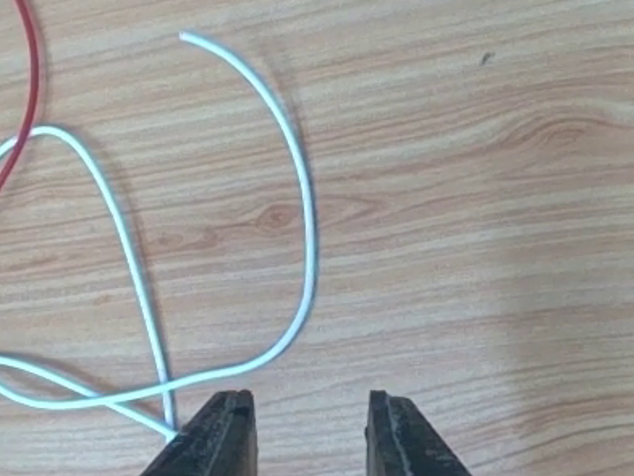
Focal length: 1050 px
depth of the spot at pixel (44, 324) ... 254 millimetres
the spot at pixel (565, 153) camera range ... 214 millimetres
more distant of the spot at pixel (408, 387) / the spot at pixel (243, 420) ... The spot at pixel (408, 387)
the spot at pixel (291, 350) depth value ... 231 millimetres
the spot at pixel (162, 191) distance from viewpoint ... 245 millimetres
range to the spot at pixel (25, 460) ... 253 millimetres
real distance the spot at pixel (565, 153) to the spot at pixel (243, 420) ... 109 millimetres
